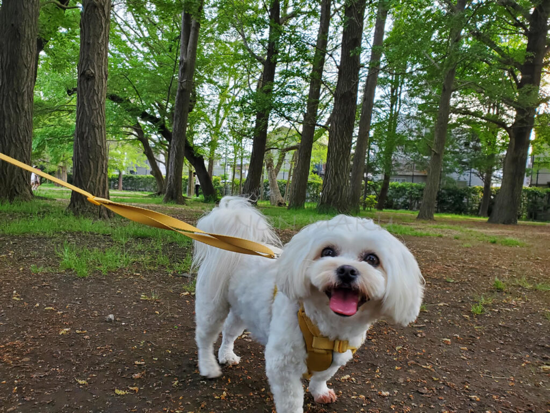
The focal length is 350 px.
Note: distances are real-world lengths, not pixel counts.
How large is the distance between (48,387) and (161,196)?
18909 millimetres

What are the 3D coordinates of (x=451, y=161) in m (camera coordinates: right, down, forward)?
(11.70, -3.01, 23.48)

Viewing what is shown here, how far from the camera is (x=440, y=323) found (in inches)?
136

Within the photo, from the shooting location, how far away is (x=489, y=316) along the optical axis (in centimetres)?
362

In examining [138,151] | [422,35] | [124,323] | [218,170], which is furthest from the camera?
[218,170]

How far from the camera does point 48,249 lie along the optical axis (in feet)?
15.2

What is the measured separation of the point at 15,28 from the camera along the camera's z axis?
7.02 m

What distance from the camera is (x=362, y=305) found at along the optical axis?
1614 millimetres

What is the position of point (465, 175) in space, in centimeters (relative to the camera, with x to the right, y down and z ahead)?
(1374, -226, 2550)

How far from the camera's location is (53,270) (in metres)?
3.95

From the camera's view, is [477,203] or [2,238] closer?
[2,238]

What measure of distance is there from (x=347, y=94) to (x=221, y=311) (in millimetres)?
9153

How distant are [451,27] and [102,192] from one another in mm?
8989

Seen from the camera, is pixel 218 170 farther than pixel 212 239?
Yes

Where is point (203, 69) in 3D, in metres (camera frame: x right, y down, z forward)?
(-3.40, -6.48, 16.80)

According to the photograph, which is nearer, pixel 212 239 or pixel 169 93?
pixel 212 239

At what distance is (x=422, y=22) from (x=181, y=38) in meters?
9.27

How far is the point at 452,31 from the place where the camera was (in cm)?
910

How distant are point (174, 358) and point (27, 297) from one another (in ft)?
5.67

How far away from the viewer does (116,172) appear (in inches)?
1809

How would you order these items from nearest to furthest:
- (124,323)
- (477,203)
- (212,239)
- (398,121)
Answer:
(212,239) → (124,323) → (398,121) → (477,203)

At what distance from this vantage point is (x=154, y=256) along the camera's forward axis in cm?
486

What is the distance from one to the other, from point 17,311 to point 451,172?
2537 centimetres
